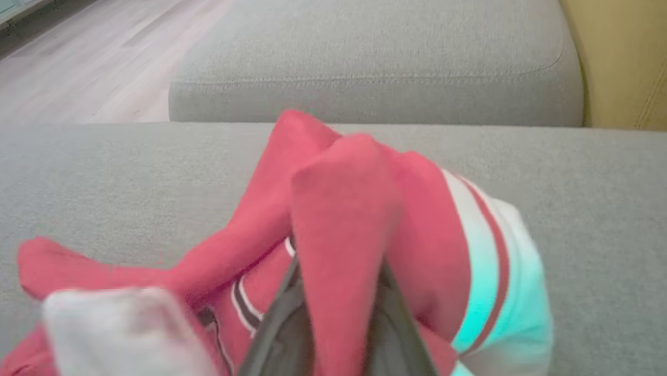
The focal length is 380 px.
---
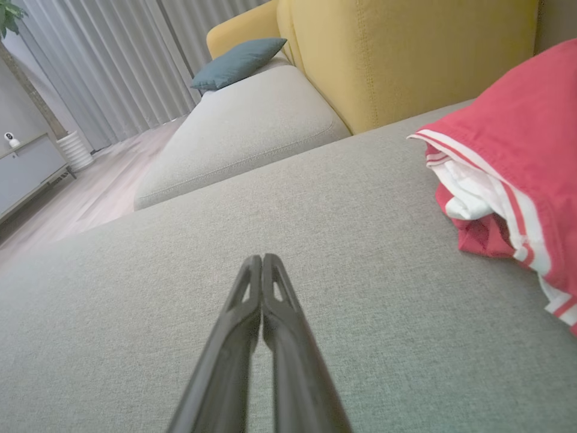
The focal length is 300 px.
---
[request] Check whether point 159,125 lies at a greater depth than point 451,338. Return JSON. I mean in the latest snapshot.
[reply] {"result": true}
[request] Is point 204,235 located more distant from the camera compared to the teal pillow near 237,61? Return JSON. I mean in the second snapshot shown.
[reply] {"result": false}
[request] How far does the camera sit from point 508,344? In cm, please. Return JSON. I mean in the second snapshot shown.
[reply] {"result_cm": 16.9}
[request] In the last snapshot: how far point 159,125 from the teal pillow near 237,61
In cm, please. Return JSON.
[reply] {"result_cm": 249.9}
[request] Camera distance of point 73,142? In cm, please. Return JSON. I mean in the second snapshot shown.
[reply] {"result_cm": 296.0}
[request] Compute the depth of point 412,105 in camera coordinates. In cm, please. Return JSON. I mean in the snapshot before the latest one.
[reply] {"result_cm": 44.6}
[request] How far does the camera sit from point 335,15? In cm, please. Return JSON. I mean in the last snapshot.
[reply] {"result_cm": 58.2}
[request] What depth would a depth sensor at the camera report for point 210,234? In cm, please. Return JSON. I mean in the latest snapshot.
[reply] {"result_cm": 33.7}
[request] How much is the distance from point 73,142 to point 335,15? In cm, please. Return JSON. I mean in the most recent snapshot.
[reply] {"result_cm": 337.2}
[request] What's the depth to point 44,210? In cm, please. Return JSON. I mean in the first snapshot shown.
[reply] {"result_cm": 29.9}
